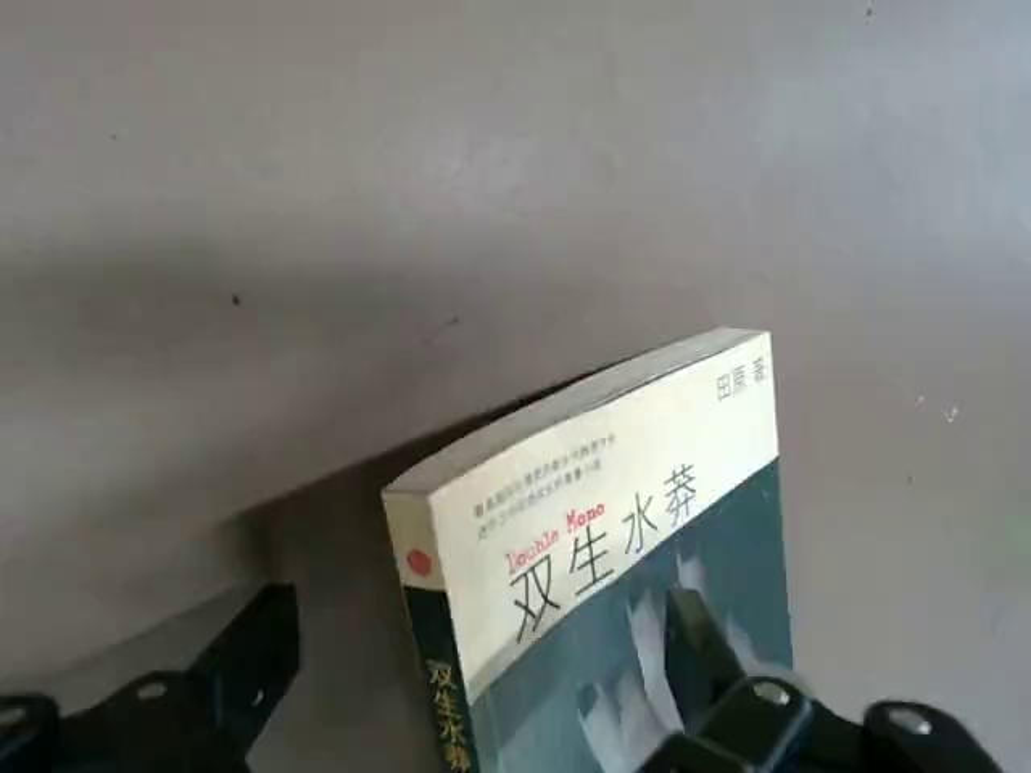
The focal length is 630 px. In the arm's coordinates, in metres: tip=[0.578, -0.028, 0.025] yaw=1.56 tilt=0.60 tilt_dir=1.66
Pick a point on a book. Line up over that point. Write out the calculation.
Book: pixel (612, 532)
Spot straight below the gripper: (485, 597)
Gap right in the picture ≈ 0.039 m
Gap up in the picture ≈ 0.011 m
Picture right, in the arm's axes = (cos(yaw), sin(yaw)) = (cos(1.56), sin(1.56)) = (0.011, 1.000)
Picture up, in the arm's axes = (-sin(yaw), cos(yaw)) = (-1.000, 0.011)
Move = gap right * picture right + gap up * picture up = 0.039 * (0.011, 1.000) + 0.011 * (-1.000, 0.011) = (-0.011, 0.039) m
Target = tip + move = (0.578, -0.028) + (-0.011, 0.039) = (0.567, 0.011) m
Length of the move = sqrt((-0.011)^2 + 0.039^2) = 0.041 m
Lined up before the move (within 0.02 m)? 0.041 >= 0.02, so no
